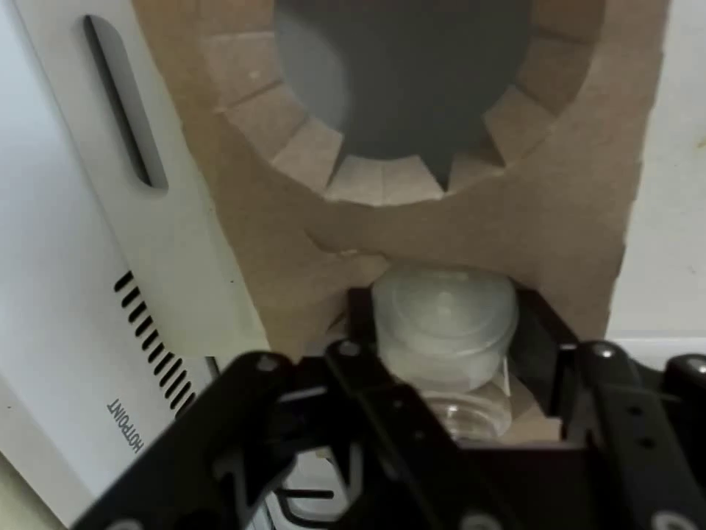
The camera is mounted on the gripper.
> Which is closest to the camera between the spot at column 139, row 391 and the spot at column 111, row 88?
the spot at column 111, row 88
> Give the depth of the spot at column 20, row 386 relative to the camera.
0.234 metres
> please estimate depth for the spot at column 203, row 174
0.136 metres
